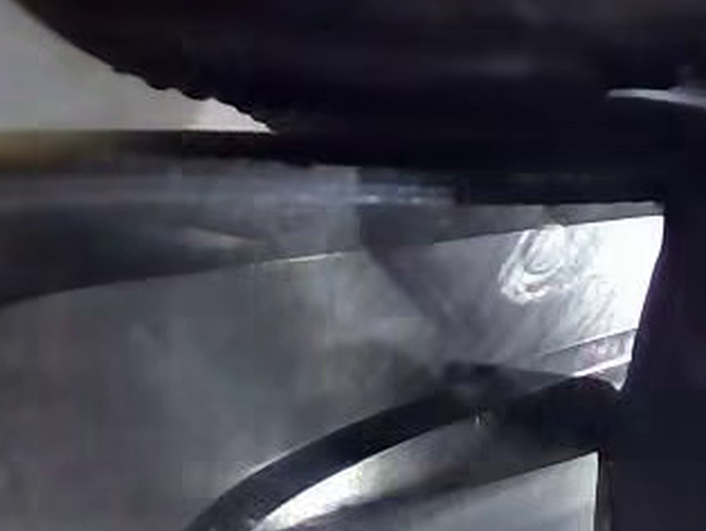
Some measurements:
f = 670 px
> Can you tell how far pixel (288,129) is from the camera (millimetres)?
About 68 mm.
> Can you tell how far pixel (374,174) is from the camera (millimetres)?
About 68 mm.
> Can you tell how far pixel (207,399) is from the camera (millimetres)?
About 71 mm.
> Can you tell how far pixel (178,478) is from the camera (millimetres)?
About 73 mm.
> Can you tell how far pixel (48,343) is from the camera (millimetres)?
About 66 mm.
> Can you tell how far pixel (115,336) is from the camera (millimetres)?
About 67 mm.
